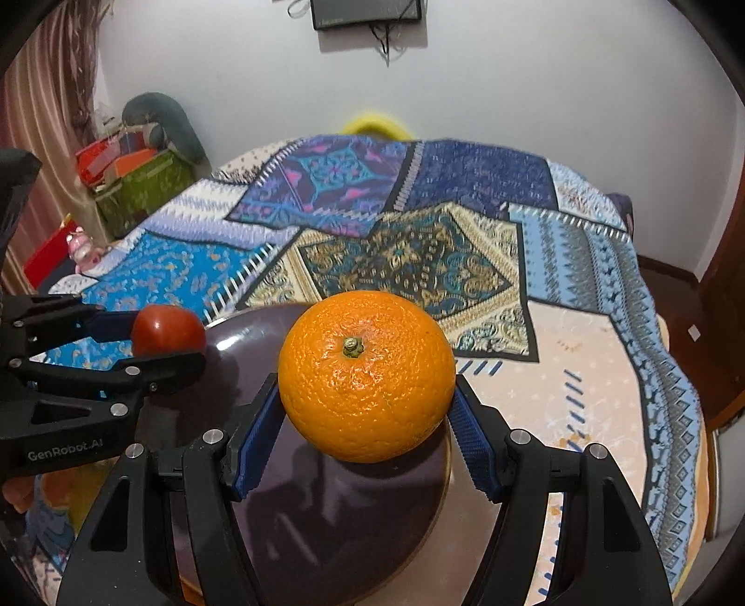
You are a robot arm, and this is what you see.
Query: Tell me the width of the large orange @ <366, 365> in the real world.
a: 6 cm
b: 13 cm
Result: a: 6 cm
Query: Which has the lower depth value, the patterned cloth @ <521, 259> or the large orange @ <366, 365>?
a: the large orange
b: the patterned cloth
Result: a: the large orange
